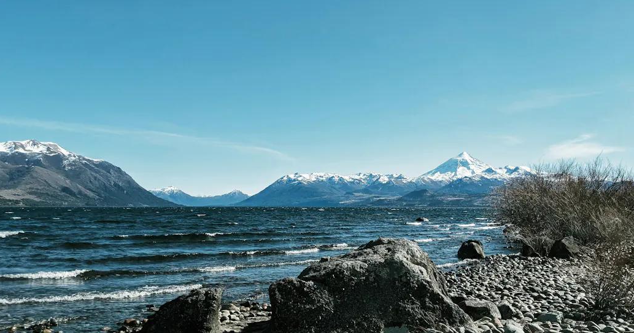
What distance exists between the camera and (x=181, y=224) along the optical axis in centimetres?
6436

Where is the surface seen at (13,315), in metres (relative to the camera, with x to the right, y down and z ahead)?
(-9.17, 4.50, 12.97)

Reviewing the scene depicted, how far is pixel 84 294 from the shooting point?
628 inches

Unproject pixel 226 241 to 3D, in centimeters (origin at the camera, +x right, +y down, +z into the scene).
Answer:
(-814, 672, 3867)

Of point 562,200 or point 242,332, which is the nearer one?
point 242,332

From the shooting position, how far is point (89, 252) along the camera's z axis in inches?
1160

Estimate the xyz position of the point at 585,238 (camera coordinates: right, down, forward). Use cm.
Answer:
(1734, 463, 2785)

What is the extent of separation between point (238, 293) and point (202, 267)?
7.31 meters

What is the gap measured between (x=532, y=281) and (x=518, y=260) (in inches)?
371

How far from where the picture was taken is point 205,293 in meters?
8.74

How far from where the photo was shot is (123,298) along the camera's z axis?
1547cm

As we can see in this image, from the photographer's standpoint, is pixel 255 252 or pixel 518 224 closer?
pixel 255 252

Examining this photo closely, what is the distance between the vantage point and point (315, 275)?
8.70m

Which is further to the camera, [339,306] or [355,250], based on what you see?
[355,250]

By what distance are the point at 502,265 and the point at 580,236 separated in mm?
8299

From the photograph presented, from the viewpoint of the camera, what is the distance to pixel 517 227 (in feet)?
127

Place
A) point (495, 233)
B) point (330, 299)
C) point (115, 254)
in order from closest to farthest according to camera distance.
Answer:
point (330, 299) → point (115, 254) → point (495, 233)

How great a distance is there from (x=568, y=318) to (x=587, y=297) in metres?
1.92

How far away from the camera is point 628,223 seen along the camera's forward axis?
1797 centimetres

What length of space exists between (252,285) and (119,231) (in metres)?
38.3

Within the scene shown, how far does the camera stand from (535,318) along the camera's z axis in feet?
34.6

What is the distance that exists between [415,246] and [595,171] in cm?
3054

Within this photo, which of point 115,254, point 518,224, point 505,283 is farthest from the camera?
point 518,224
